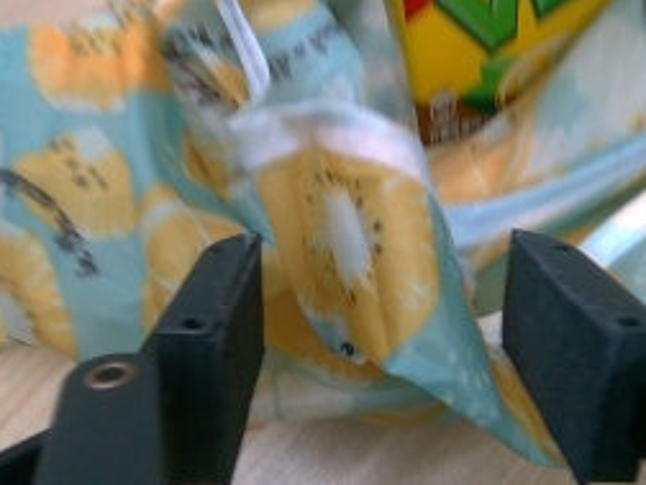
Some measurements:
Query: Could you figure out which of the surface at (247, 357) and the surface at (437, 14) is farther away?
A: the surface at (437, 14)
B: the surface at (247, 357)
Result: A
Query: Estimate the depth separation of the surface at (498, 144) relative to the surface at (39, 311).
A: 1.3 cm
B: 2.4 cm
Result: B
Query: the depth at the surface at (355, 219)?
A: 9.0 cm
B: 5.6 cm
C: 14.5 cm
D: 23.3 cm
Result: A
